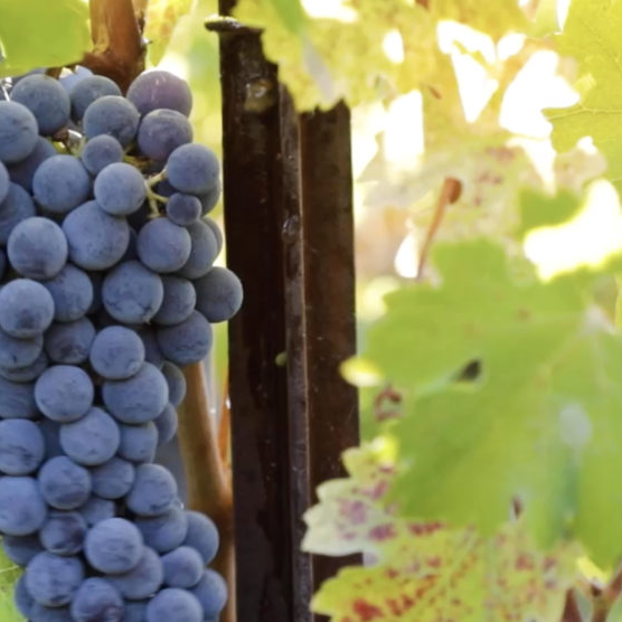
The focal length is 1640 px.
**Question:** What's the camera's distance to the single grape seen at x=95, y=237? Tell me briefly.
**Answer:** Estimated at 33 cm.

**Question:** For my depth test, please say which of the point at x=446, y=423 and the point at x=69, y=203 is the farther object. Tell me briefly.
**Answer:** the point at x=69, y=203

**Question:** please estimate depth for the point at x=41, y=426
Tell me briefly.
**Answer:** 34 cm or so.

**Question:** Give me the direct distance from the single grape seen at x=95, y=237 to the point at x=198, y=459. Tell me briefly.
**Answer:** 9 cm or so.

**Question:** What distance is the point at x=198, y=459 from the camera at? Tell me briefly.
**Answer:** 40 cm from the camera.

